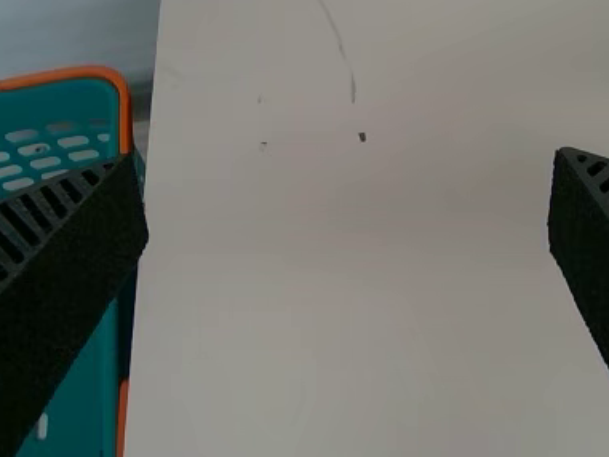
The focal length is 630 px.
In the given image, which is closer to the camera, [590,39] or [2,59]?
[590,39]

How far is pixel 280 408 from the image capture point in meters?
0.307

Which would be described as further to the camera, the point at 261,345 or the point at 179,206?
the point at 179,206

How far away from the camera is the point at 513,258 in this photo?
313mm

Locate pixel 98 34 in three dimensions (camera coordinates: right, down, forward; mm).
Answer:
(-204, -194, 632)

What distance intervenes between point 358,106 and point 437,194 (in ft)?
0.247

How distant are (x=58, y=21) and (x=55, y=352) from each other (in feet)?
1.933

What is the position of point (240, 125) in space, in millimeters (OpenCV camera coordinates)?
(-38, -62, 379)

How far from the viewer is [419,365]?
0.991 ft

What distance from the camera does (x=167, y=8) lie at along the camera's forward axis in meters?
0.432

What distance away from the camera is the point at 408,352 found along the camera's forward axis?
30.6cm

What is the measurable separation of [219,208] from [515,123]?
6.89 inches

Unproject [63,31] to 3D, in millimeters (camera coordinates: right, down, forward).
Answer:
(-235, -194, 625)

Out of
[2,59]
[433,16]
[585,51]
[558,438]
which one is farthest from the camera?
[2,59]

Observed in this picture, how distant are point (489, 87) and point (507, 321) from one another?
0.143 m

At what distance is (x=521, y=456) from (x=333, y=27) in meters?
0.273

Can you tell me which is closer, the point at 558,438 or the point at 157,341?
the point at 558,438

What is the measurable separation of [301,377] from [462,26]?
0.235 meters

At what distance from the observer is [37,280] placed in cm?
9.7

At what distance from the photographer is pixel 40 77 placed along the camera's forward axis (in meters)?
0.487

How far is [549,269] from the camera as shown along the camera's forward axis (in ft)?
1.009

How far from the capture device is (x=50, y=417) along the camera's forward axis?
554mm

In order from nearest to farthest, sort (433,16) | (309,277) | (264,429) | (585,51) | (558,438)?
(558,438)
(264,429)
(309,277)
(585,51)
(433,16)
